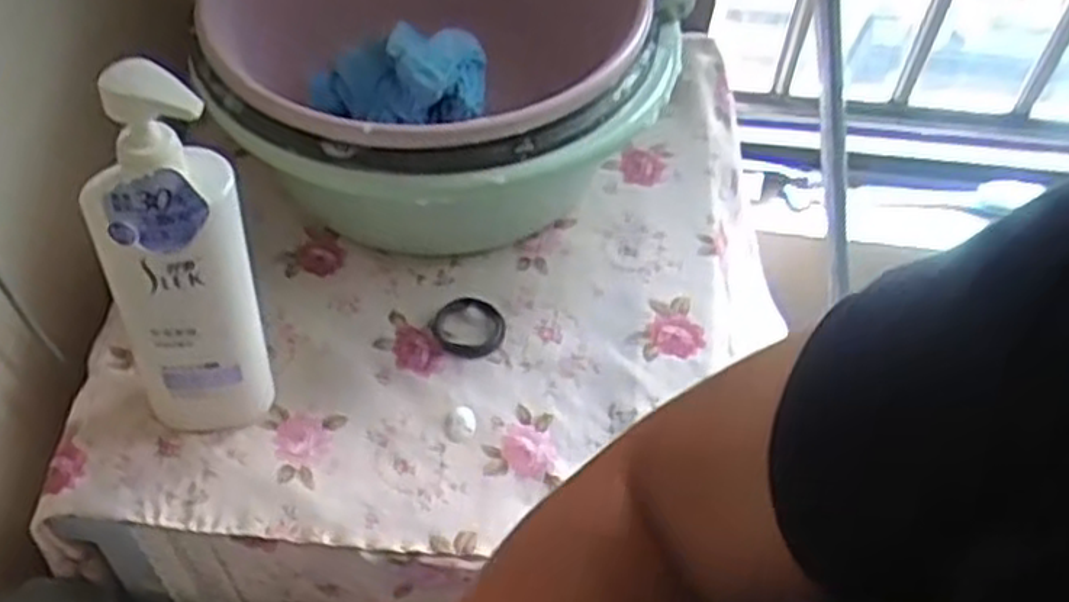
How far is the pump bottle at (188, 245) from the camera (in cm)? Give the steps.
Endpoints: (134, 58), (202, 432)
Physical size ≈ 23.4 cm
Size in the image = √((202 - 134)² + (432 - 58)²) = 380 px
Focal length ≈ 970 px
Depth = focal length × physical size / size in the image = 970 × 23.4 / 380 = 59.7 cm
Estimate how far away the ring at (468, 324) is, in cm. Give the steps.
Endpoints: (429, 328), (506, 328)
Physical size ≈ 6.0 cm
Size in the image = 506 - 429 = 77 px
Depth = focal length × physical size / size in the image = 970 × 6.0 / 77 = 75.6 cm
